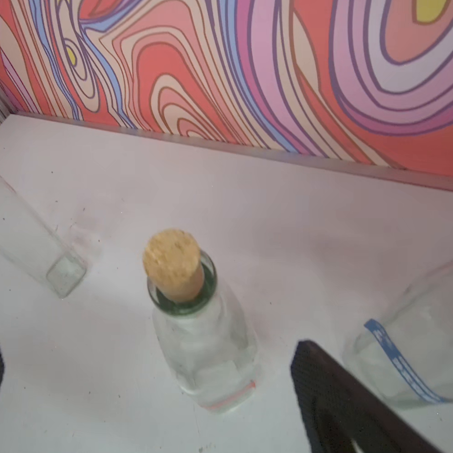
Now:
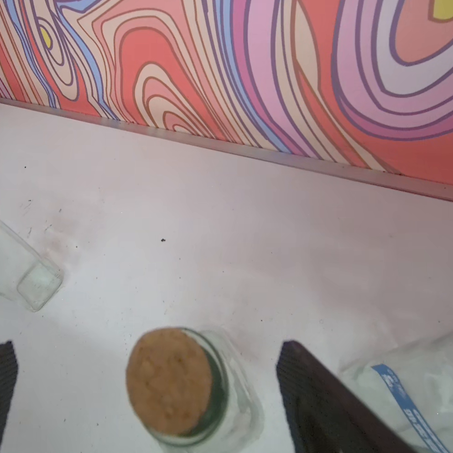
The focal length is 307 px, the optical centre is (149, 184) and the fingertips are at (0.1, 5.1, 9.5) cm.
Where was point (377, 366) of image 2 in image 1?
[367, 322]
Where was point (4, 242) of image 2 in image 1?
[38, 233]
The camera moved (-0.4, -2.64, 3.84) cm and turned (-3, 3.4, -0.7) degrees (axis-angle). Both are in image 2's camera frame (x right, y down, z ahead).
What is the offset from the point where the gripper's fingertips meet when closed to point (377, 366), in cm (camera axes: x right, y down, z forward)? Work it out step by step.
Same point in image 1: (367, 322)
Lens distortion: small
With the camera's turn undone = (367, 322) rotated by (3, -3.4, 0.7) degrees = (335, 301)
Parallax in y = 301 - 366 = -65 px
Pixels from centre = 301 - 184 = 117 px
Depth = (focal length * move down - pixels from centre * move ahead) / parallax = (307 * (-2.64) - 117 * 3.84) / (-65) = (-810.48 - 449.28) / (-65) = -1259.76 / (-65) = 19.4 cm
Right of the camera ~ 14.5 cm
Down from the camera ~ 10.7 cm
From the fingertips = (right, down, depth) - fingertips = (14.5, 10.7, 19.4) - (0.1, 5.1, 9.5) = (14.4, 5.6, 9.9) cm
Would the fingertips close on that exact spot? no
